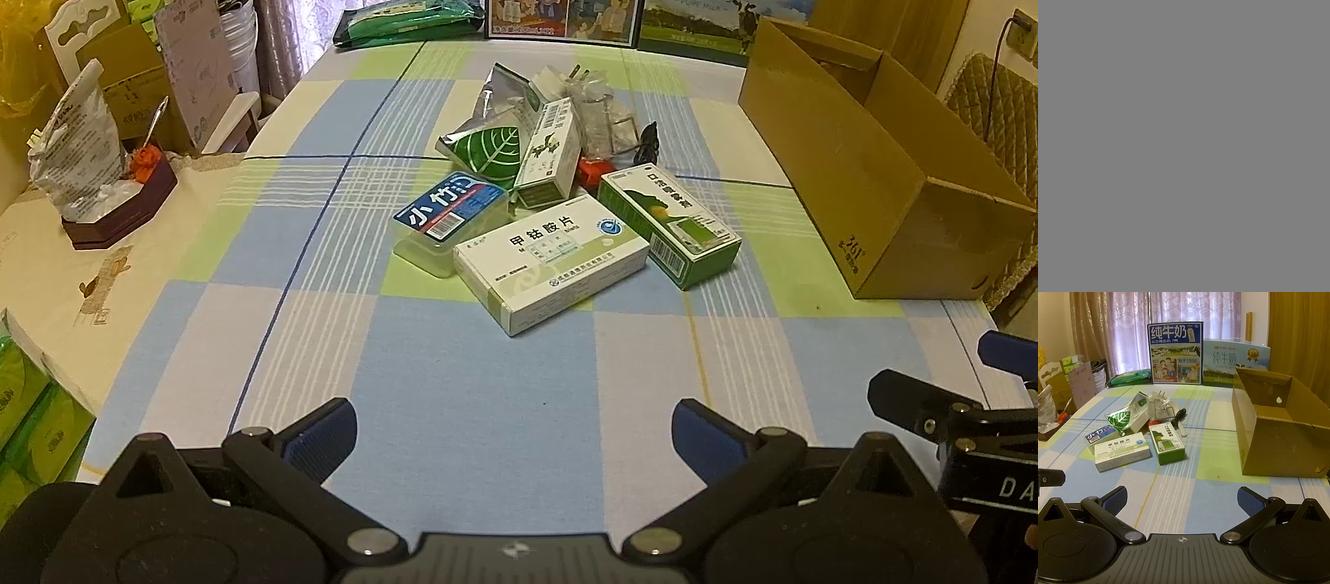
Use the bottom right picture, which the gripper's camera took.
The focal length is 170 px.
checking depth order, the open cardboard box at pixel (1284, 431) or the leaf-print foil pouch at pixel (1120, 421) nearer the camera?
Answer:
The open cardboard box.
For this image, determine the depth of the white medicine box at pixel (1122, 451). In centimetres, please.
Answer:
34.2 centimetres.
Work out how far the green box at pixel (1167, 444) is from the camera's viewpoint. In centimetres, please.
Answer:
35.0 centimetres.
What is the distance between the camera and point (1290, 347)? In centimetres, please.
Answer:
61.6 centimetres.
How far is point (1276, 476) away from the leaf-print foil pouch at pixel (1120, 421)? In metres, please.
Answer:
0.408 metres.
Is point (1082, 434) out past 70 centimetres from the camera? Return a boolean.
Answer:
False
